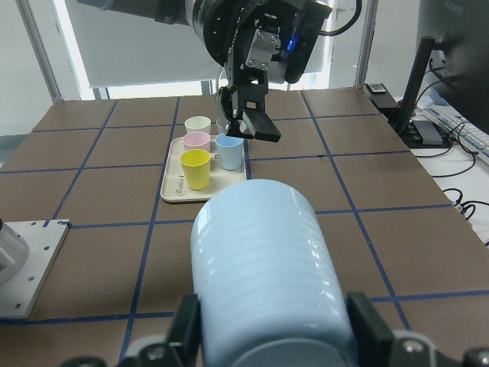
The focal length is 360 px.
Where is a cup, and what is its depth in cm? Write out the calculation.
Location: (195, 160)
Opposite edges: (195, 149), (195, 189)
Size in the image = 189 - 149 = 40 px
Actual size ≈ 10.5 cm
Distance from the camera = focal length · actual size / size in the image = 360 · 10.5 / 40 = 94.5 cm
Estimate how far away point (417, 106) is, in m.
1.388
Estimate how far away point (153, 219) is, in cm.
83.8
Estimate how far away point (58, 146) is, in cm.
112.1
